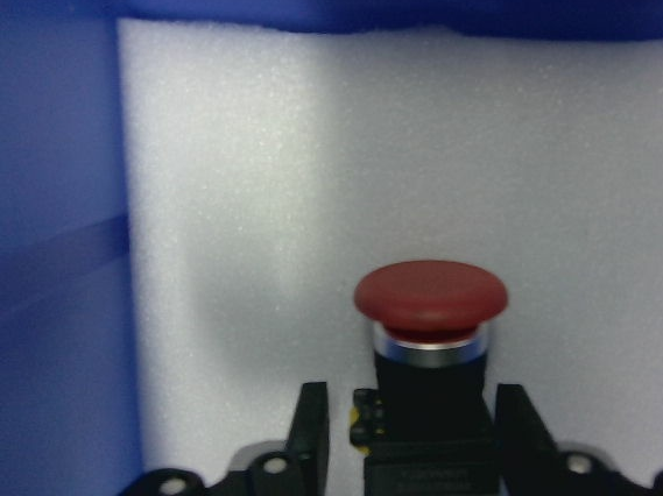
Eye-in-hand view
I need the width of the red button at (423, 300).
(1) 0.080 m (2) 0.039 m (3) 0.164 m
(2)
